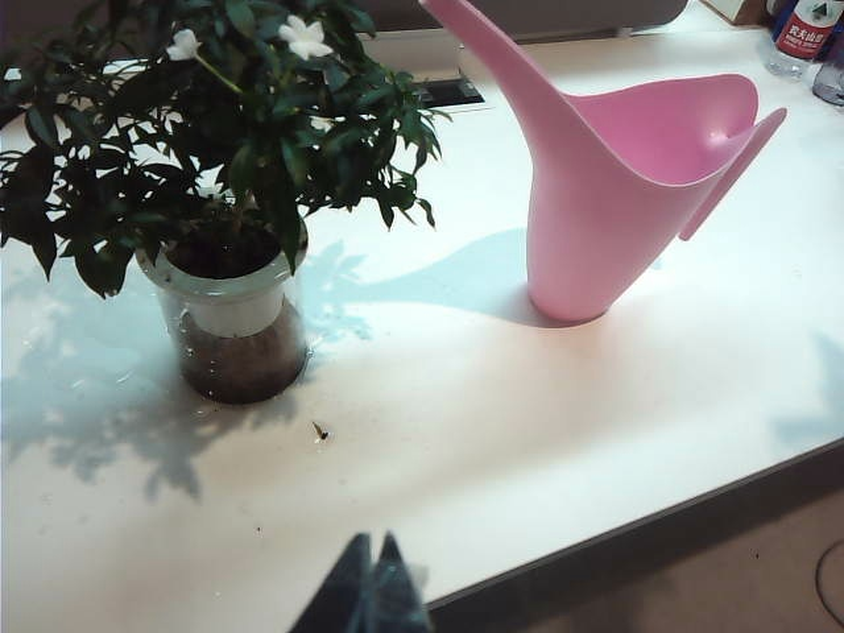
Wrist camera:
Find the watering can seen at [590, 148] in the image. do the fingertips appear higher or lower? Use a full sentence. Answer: The fingertips are lower in the image.
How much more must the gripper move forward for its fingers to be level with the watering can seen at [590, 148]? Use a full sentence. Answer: The remaining forward travel before the fingers are even with the watering can seen at [590, 148] is 13.3 inches.
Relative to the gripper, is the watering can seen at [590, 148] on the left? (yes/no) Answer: no
